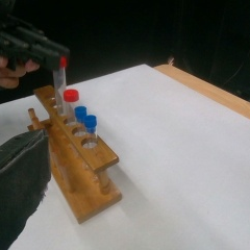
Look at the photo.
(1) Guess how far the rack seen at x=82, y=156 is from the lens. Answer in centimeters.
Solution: 28.7
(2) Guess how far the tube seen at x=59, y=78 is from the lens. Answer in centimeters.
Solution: 32.6
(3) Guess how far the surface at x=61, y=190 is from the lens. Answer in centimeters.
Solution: 33.3
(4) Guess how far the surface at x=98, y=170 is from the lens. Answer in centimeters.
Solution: 26.9
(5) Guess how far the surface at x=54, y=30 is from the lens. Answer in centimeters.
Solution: 119.3
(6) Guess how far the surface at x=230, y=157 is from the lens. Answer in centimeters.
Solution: 38.6
